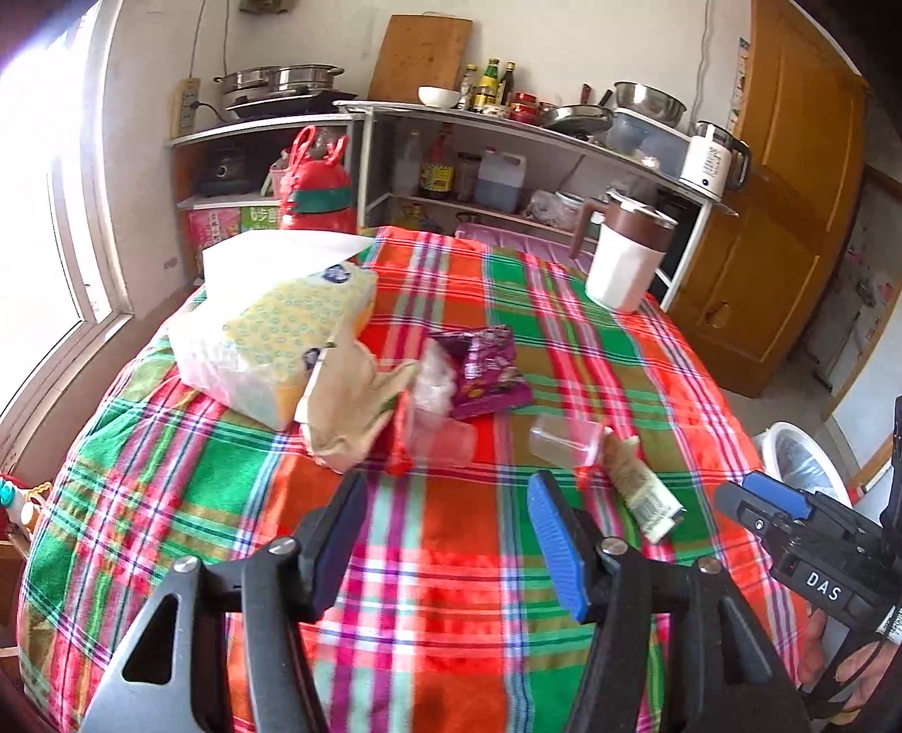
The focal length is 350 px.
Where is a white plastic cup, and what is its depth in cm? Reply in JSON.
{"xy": [568, 444], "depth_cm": 18.0}
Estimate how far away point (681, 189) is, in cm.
72.4
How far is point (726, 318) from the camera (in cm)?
102.5
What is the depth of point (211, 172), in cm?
81.0
